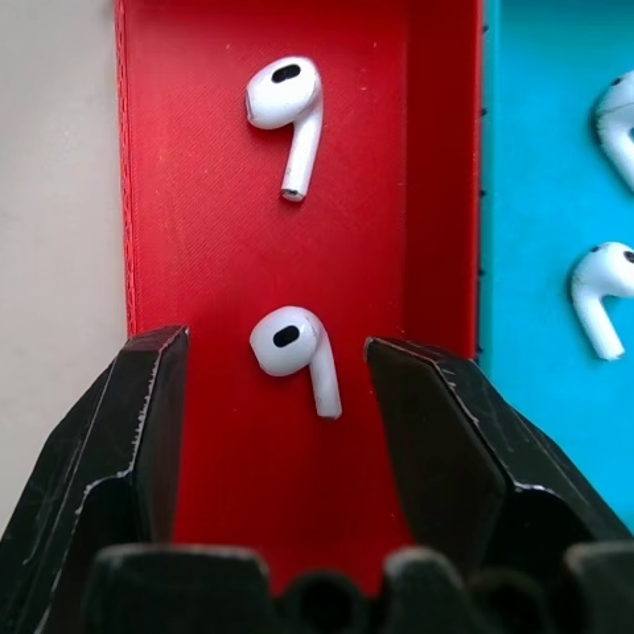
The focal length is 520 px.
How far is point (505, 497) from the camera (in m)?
0.061
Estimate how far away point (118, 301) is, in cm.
12.5
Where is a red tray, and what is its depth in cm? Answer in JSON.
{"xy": [377, 254], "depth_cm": 13.6}
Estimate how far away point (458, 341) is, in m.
0.116
